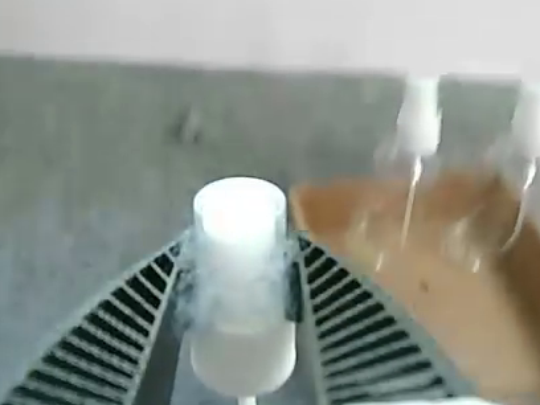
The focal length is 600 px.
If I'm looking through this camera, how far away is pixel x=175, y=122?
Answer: about 46.7 cm
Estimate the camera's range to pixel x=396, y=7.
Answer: about 48.2 cm
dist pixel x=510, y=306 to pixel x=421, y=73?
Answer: about 22.4 cm
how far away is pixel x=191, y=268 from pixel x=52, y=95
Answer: about 39.7 cm
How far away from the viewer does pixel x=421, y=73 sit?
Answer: about 53.2 cm
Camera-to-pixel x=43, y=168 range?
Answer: about 42.4 cm
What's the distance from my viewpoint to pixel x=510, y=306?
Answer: about 39.7 cm
